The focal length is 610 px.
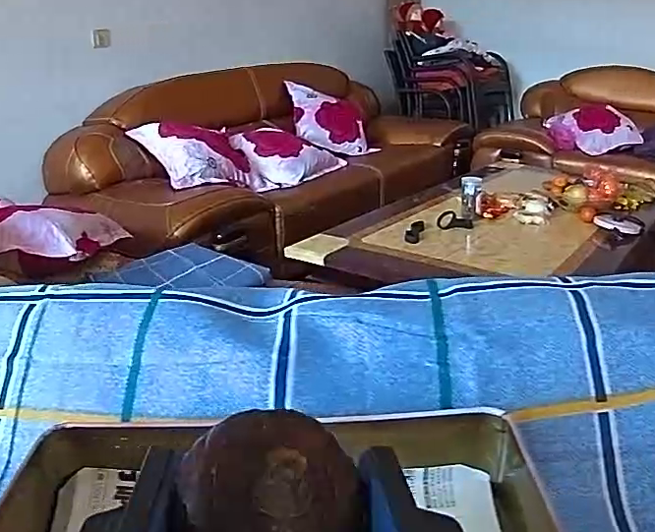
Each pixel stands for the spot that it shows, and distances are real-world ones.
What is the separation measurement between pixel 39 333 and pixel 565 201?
168.3 cm

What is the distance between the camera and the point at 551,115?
3.391 metres

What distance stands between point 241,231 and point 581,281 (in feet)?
5.831

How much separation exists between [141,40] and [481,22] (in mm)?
2408

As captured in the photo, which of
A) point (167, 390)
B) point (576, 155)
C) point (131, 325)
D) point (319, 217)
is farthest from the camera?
point (576, 155)

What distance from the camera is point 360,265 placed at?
4.669 feet

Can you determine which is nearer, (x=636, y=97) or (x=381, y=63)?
(x=636, y=97)

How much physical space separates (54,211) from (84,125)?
3.737ft

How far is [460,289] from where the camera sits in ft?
1.044

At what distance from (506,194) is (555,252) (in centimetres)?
46.2

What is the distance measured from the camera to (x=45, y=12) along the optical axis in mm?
2239

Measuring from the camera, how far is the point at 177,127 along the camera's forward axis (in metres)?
2.292

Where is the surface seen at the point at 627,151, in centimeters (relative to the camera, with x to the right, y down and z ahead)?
(158.6, -61.2, 286.6)

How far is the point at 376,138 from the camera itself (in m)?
3.244

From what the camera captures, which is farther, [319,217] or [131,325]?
[319,217]

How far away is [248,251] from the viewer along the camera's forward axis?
6.742 ft

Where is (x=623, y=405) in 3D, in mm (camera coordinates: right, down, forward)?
(143, 64, 260)

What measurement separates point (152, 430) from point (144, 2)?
112.29 inches

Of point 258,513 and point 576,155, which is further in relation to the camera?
point 576,155

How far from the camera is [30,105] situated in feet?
7.466

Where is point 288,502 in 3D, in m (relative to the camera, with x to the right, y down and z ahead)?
(-0.006, 0.040, 0.096)

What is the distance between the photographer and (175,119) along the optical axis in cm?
252.7

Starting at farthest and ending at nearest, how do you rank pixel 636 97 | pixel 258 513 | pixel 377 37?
pixel 377 37 → pixel 636 97 → pixel 258 513
